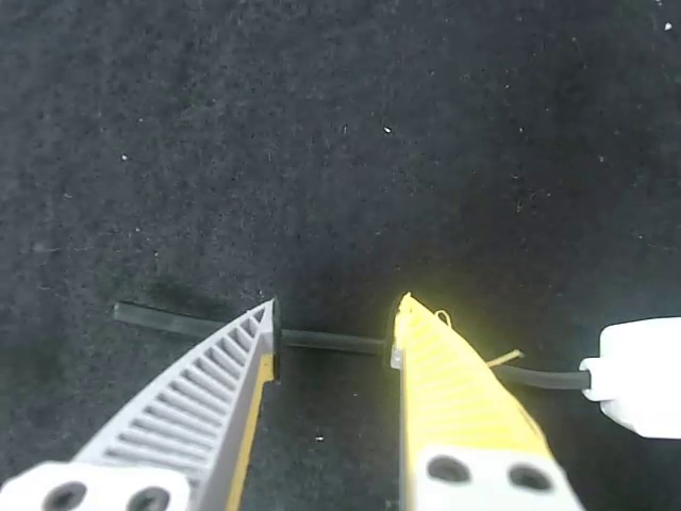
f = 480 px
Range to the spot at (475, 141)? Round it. Roughly 14 cm from the viewpoint.
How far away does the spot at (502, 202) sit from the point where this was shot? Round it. It's 14 cm away.
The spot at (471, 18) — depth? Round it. It's roughly 14 cm from the lens.
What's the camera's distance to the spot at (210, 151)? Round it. Approximately 14 cm.
